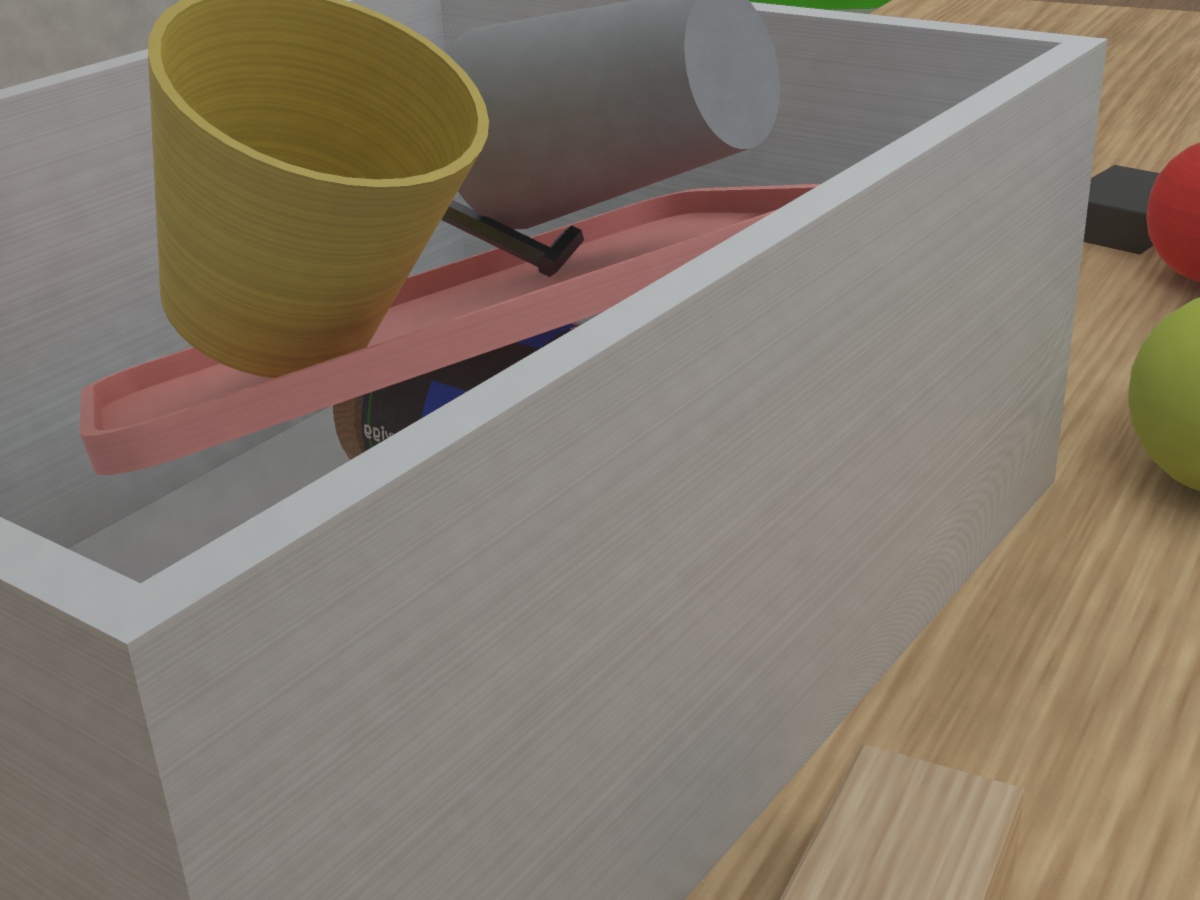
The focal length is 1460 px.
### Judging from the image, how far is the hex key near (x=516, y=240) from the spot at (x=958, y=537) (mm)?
179 mm

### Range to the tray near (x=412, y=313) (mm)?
500 mm

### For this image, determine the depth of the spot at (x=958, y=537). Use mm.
493 mm

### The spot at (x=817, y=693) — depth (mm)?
427 mm

